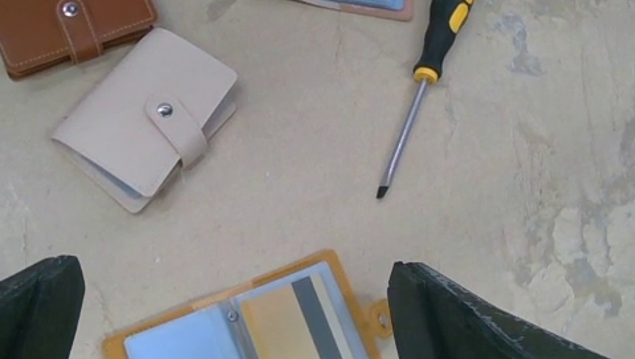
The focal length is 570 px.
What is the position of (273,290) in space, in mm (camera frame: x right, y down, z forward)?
(-28, 69, 352)

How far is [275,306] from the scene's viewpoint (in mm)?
350

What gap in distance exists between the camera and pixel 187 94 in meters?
0.37

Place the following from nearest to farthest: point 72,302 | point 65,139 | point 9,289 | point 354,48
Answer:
point 9,289 → point 72,302 → point 65,139 → point 354,48

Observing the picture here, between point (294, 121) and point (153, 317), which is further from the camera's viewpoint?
point (294, 121)

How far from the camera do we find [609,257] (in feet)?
1.44

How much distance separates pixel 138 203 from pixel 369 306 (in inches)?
6.44

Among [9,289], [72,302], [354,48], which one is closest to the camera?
[9,289]

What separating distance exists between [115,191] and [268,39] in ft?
0.52

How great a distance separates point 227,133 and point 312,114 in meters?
0.06

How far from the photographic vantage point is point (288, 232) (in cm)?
38.2

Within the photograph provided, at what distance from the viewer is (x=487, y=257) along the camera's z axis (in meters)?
0.41

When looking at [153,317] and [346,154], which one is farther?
[346,154]

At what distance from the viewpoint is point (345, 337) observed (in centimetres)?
35.5

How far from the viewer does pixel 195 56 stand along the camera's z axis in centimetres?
37.6

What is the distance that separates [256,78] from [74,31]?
0.13m

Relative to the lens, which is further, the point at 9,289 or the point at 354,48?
the point at 354,48

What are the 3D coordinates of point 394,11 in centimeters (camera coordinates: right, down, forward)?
(5.8, -13.0, 44.7)

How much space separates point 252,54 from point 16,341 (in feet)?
1.09

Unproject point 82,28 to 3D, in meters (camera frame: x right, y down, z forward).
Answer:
(-0.154, -0.099, 0.359)

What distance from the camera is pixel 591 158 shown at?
45.9 centimetres

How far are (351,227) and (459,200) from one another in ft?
0.28

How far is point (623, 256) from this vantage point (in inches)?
17.37
